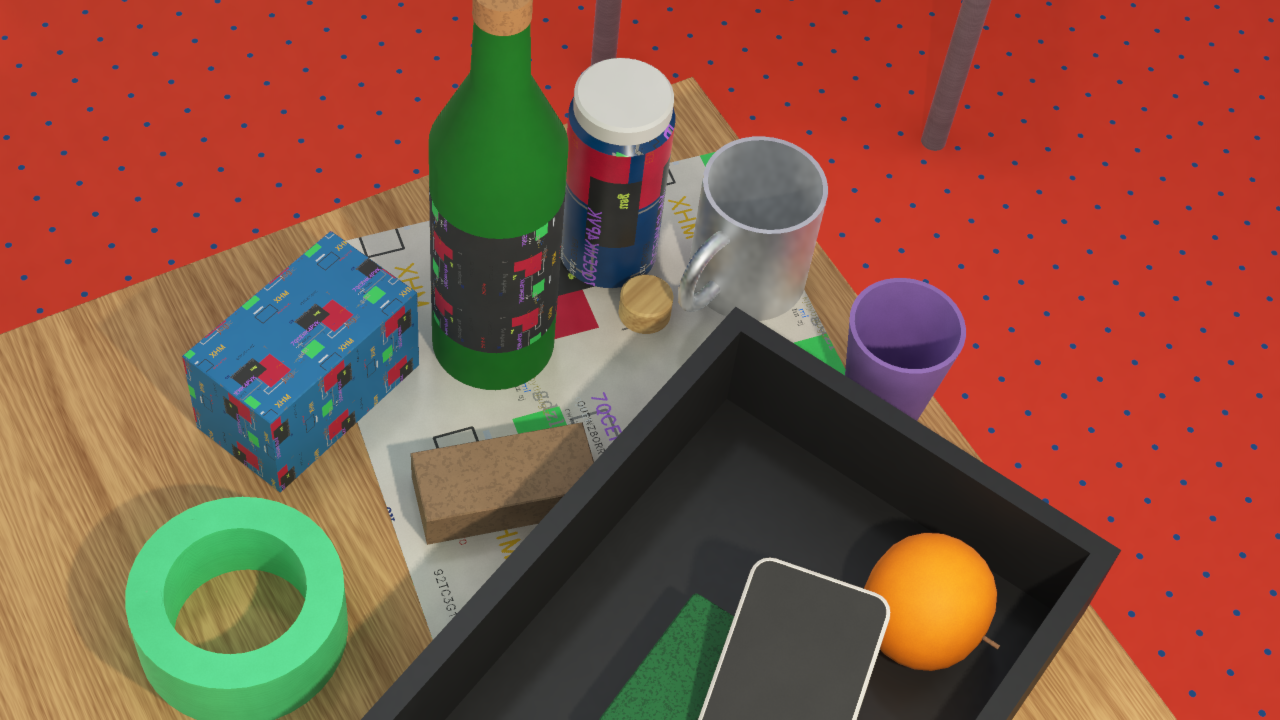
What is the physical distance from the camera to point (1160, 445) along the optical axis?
194.0 cm

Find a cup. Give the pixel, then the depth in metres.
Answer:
[903,340], 1.173 metres

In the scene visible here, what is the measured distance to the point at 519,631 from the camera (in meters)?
1.07

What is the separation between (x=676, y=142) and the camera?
1300mm

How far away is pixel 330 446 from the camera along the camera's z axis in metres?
1.14

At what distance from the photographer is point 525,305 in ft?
3.64

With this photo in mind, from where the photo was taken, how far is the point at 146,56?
6.982 ft

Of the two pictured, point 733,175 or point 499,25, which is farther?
point 733,175

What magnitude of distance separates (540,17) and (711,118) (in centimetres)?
93.8

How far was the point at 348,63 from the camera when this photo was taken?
2.15m

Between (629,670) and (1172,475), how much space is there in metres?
1.01

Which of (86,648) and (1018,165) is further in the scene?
(1018,165)

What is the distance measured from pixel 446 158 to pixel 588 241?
0.18 meters

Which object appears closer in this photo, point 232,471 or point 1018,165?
point 232,471

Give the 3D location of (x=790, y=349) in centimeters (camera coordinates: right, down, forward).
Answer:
(8.7, -0.6, 111.6)

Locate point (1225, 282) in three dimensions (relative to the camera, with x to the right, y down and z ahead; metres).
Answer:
(0.630, -0.083, 2.066)

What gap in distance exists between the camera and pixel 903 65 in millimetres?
2211

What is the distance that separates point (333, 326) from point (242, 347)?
0.172 feet
